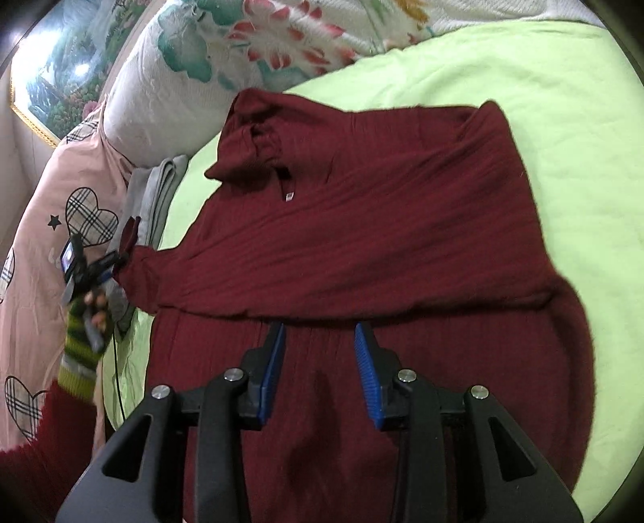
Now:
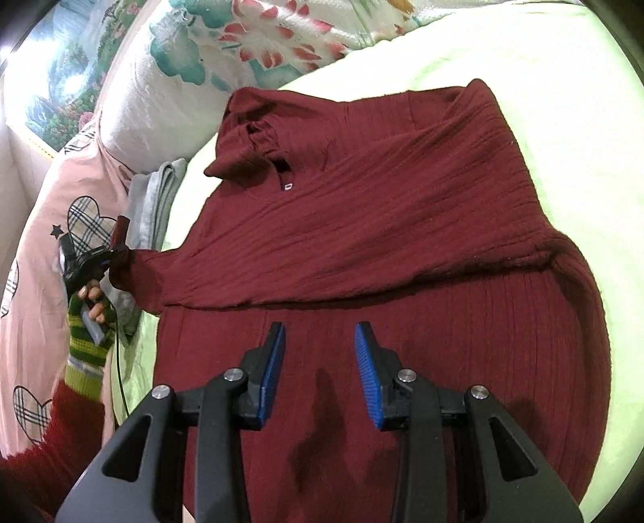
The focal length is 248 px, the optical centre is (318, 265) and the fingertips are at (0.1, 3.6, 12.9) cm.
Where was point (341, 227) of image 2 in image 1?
[342, 246]
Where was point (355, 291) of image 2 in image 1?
[352, 313]
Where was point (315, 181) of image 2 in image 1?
[317, 193]
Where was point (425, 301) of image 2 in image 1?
[422, 330]
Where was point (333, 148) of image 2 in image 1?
[337, 160]
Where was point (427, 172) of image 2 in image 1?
[432, 197]
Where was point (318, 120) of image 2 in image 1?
[323, 129]
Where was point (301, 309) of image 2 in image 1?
[297, 326]
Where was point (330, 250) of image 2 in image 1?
[330, 268]
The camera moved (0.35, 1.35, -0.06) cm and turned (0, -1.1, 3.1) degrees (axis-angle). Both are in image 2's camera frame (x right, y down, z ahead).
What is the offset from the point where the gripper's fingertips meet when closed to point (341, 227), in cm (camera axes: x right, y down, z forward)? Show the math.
Same point in image 1: (342, 246)
Lens distortion: small
Corrected for the turn = (342, 246) rotated by (0, 1.1, -3.1) degrees = (346, 245)
Parallax in y = 245 - 227 = 18 px
Pixels from centre = 245 - 265 = -20 px
Depth = (focal length * move down - pixels from centre * move ahead) / parallax = (248 * 1.35 - (-20) * (-0.06)) / 18 = (334.8 - 1.2) / 18 = 333.6 / 18 = 18.5 cm
Right of the camera = (x - centre x) * depth / focal length = (341 - 318) * 18.5 / 248 = 1.7 cm
Down from the camera = (y - centre y) * depth / focal length = (227 - 265) * 18.5 / 248 = -2.8 cm
From the fingertips = (right, down, depth) - fingertips = (1.7, -2.8, 18.5) - (0.1, 3.6, 12.9) = (1.6, -6.4, 5.6) cm
Would the fingertips close on that exact spot? no
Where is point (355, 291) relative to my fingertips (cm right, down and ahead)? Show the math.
Same point in image 1: (352, 313)
Lens distortion: too large to triangulate
Depth ~ 15.6 cm
Right of the camera = (x - centre x) * depth / focal length = (355 - 318) * 15.6 / 248 = 2.3 cm
Down from the camera = (y - centre y) * depth / focal length = (291 - 265) * 15.6 / 248 = 1.6 cm
From the fingertips = (right, down, depth) - fingertips = (2.3, 1.6, 15.6) - (0.1, 3.6, 12.9) = (2.2, -2.0, 2.7) cm
Would the fingertips close on that exact spot? no
